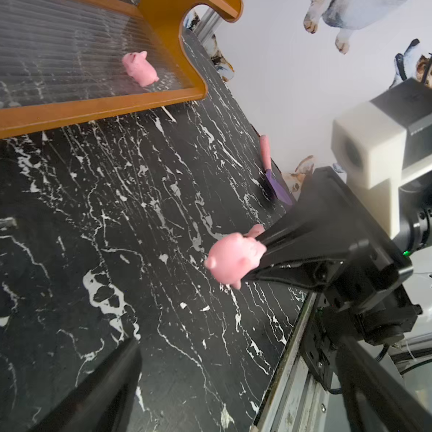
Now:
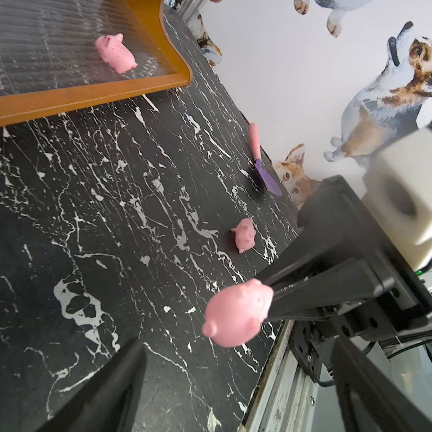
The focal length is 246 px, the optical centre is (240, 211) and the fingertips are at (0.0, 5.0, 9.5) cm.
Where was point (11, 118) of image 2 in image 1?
[49, 123]
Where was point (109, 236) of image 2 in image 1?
[131, 234]
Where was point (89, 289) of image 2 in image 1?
[113, 281]
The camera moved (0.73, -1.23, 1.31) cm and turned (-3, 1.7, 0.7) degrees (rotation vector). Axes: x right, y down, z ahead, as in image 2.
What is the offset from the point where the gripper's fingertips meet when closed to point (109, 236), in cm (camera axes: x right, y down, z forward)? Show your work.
Same point in image 1: (131, 234)
Lens distortion: small
Corrected for the turn = (131, 234) rotated by (3, -1.7, -0.7) degrees = (123, 223)
Shift in x = 123 - 109 = 14 px
Pixels from centre = 123 - 240 = -117 px
Depth = (focal length · move right - pixels from centre · move ahead) / shift = (246 · 0.73 - (-117) · 1.31) / 14 = (179.58 - (-153.27)) / 14 = 332.85 / 14 = 23.8 cm
Right of the camera = (x - centre x) · depth / focal length = (109 - 240) · 23.8 / 246 = -12.7 cm
Down from the camera = (y - centre y) · depth / focal length = (236 - 211) · 23.8 / 246 = 2.4 cm
Offset = (right, down, depth) - fingertips = (-12.7, 2.4, 23.8) - (0.0, 5.0, 9.5) = (-12.7, -2.6, 14.3) cm
Between the fingers? no
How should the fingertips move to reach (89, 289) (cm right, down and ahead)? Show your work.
Same point in image 1: (113, 281)
Lens distortion: small
Corrected for the turn = (113, 281) rotated by (3, -1.7, -0.7) degrees = (106, 270)
Shift in y = 270 - 289 = -19 px
Pixels from centre = 270 - 211 = 59 px
Depth = (focal length · move down - pixels from centre · move ahead) / shift = (246 · (-1.23) - 59 · 1.31) / (-19) = (-302.58 - 77.29) / (-19) = -379.87 / (-19) = 20.0 cm
Right of the camera ≈ -12.3 cm
Down from the camera ≈ 6.0 cm
Offset = (right, down, depth) - fingertips = (-12.3, 6.0, 20.0) - (0.0, 5.0, 9.5) = (-12.3, 1.0, 10.5) cm
Between the fingers? no
